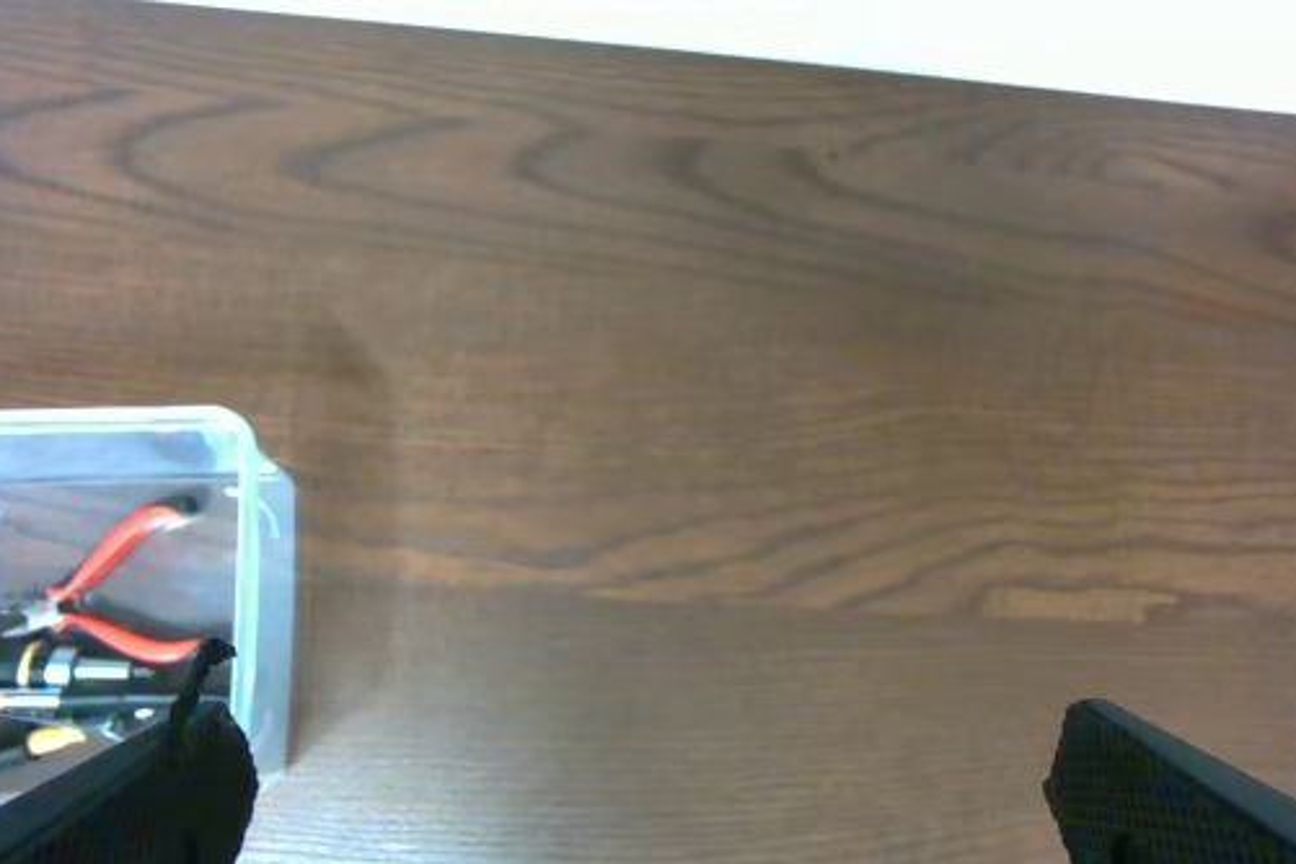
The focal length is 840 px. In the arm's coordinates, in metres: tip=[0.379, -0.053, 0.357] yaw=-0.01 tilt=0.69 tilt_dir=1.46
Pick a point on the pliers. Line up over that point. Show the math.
Pliers: pixel (115, 554)
Going straight down, the gripper lands at: (591, 701)
Error right in the image ~ -0.249 m
Error up in the image ~ 0.073 m
Image right, in the arm's axes = (cos(yaw), sin(yaw)) = (cos(-0.01), sin(-0.01)) = (1.000, -0.010)
Image up, in the arm's axes = (-sin(yaw), cos(yaw)) = (0.010, 1.000)
Move = error right * image right + error up * image up = -0.249 * (1.000, -0.010) + 0.073 * (0.010, 1.000) = (-0.248, 0.075) m
Target = tip + move = (0.379, -0.053) + (-0.248, 0.075) = (0.131, 0.022) m
Length of the move = sqrt((-0.248)**2 + 0.075**2) = 0.259 m
Lined up before moving (within 0.02 m)? 0.259 >= 0.02, so no
